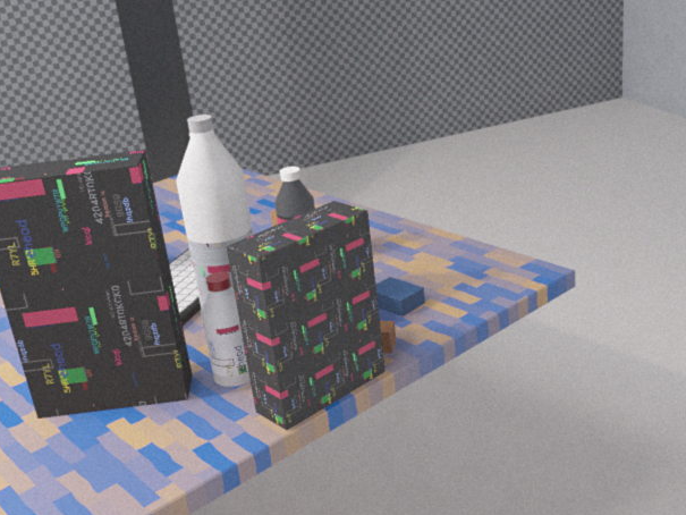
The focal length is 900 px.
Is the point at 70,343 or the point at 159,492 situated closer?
the point at 159,492

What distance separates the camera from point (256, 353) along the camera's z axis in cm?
103.1

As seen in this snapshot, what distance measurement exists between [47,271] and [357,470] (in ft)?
4.047

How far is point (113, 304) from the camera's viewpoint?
42.10 inches

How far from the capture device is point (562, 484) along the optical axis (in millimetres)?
1991

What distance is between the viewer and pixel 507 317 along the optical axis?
1.258 m

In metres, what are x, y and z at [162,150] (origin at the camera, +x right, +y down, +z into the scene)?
(-0.577, -0.343, 2.891)

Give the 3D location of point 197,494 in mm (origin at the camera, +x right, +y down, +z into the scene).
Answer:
(-156, 254, 971)

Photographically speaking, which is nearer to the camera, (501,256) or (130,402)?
(130,402)

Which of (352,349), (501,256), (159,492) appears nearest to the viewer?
(159,492)

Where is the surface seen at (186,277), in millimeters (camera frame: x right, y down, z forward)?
(-248, 32, 1434)

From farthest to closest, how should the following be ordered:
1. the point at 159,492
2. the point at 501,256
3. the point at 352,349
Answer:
the point at 501,256, the point at 352,349, the point at 159,492

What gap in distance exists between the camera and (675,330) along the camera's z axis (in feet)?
8.298

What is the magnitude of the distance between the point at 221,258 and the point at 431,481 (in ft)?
3.489

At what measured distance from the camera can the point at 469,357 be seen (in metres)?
2.519

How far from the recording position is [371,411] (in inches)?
91.91

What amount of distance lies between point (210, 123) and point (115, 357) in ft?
1.042

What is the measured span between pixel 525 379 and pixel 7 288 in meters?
1.621

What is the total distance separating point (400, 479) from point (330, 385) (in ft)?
3.504

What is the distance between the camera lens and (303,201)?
1.392 meters

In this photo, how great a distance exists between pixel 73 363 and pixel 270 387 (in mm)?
254

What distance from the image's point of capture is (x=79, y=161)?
1.040 metres
